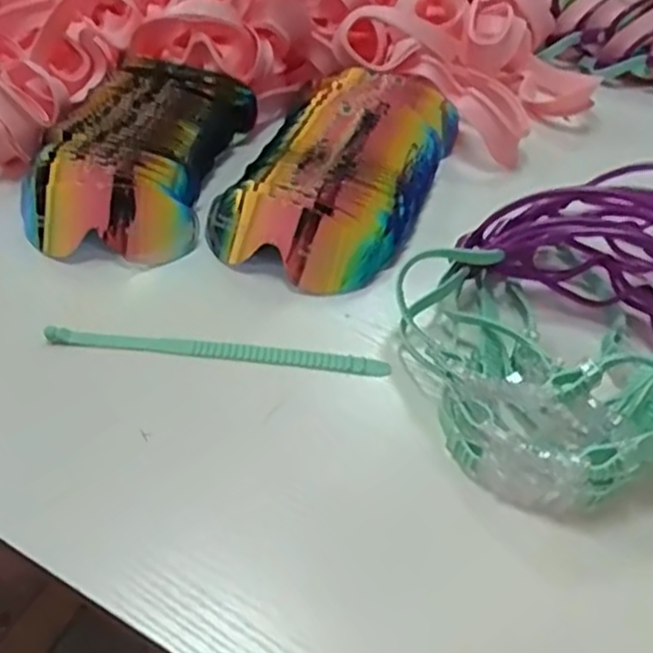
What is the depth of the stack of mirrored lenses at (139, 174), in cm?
56.4
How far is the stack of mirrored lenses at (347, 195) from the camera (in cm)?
56.0
